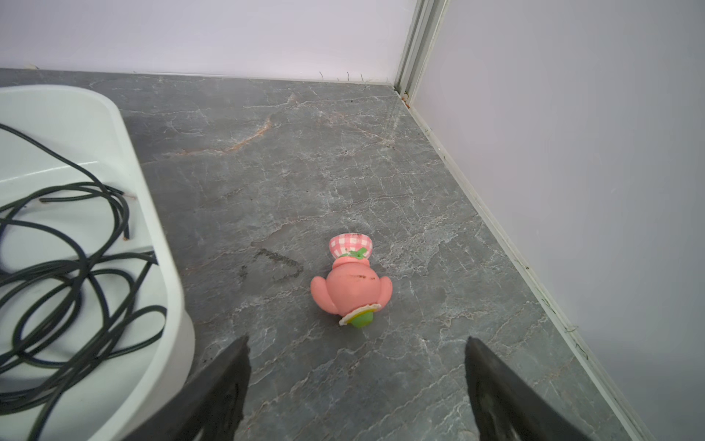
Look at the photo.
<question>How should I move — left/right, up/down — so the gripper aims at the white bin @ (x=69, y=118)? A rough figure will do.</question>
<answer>22 centimeters to the left / 6 centimeters up.</answer>
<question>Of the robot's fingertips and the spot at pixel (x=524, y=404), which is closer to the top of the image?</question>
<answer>The robot's fingertips.</answer>
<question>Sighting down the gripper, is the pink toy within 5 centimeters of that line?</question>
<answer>Yes.</answer>
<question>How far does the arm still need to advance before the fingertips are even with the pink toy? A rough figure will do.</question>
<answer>6 centimeters.</answer>
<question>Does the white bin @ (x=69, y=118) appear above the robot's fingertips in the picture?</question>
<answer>Yes.</answer>
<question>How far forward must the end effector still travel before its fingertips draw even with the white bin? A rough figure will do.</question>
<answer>15 centimeters.</answer>
